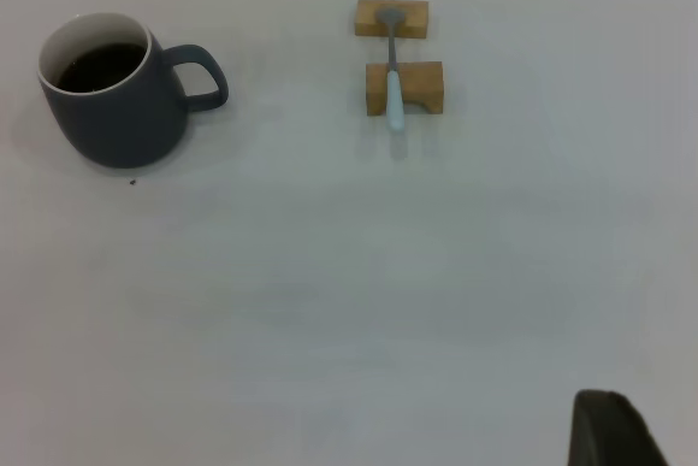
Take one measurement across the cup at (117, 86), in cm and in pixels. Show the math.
True span: about 9.7 cm
Opposite edges: (65, 135), (161, 47)
Span in pixels = sqrt((161 - 65)^2 + (135 - 47)^2) = 130 px
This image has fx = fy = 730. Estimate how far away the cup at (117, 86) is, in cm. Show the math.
Depth = focal length * true span / span in pixels = 730 * 9.7 / 130 = 54.5 cm
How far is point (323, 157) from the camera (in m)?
0.583
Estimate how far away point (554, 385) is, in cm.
49.7
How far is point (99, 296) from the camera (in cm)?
52.7
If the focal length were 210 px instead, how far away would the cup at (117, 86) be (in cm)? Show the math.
Depth = focal length * true span / span in pixels = 210 * 9.7 / 130 = 15.7 cm
